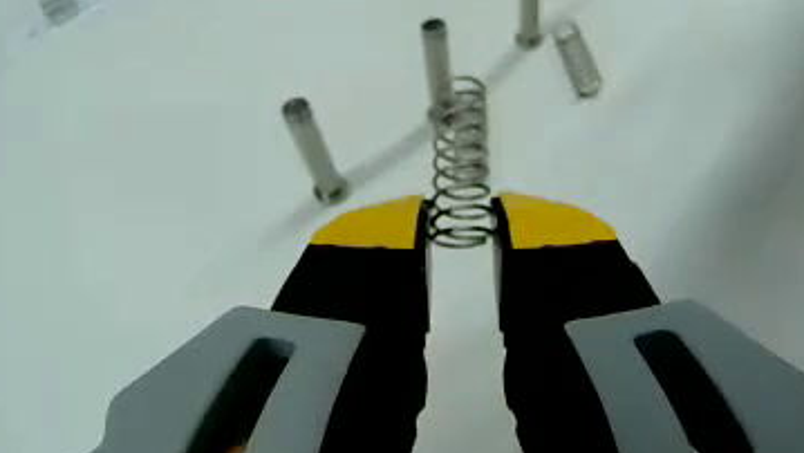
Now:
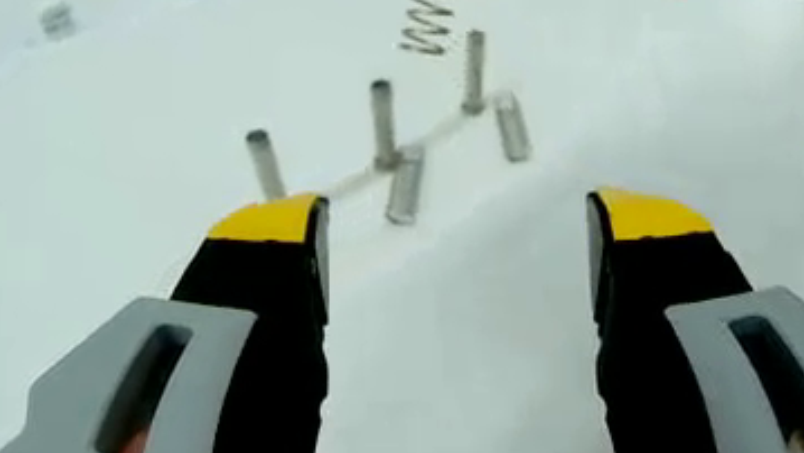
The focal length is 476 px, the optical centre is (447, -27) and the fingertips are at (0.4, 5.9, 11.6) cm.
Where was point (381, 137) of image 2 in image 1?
[436, 85]
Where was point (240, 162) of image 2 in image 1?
[280, 137]
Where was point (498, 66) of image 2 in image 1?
out of view
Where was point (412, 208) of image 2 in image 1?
[481, 162]
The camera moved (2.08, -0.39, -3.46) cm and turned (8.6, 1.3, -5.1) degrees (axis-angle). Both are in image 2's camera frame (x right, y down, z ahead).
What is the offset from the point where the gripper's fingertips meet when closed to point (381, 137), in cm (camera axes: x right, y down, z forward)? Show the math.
Match in image 1: (436, 85)
Lens distortion: too large to triangulate
Depth by eye ≈ 25.0 cm
Right of the camera ≈ -3.7 cm
Down from the camera ≈ 9.1 cm
Offset = (right, down, depth) - fingertips = (-3.7, 9.1, 25.0) - (0.4, 5.9, 11.6) = (-4.1, 3.2, 13.4) cm
Between the fingers? no
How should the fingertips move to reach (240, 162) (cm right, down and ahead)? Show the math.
Match in image 1: (280, 137)
Lens distortion: too large to triangulate
Depth by eye ≈ 25.4 cm
Right of the camera ≈ -12.6 cm
Down from the camera ≈ 11.5 cm
Offset = (right, down, depth) - fingertips = (-12.6, 11.5, 25.4) - (0.4, 5.9, 11.6) = (-13.0, 5.6, 13.8) cm
Between the fingers? no
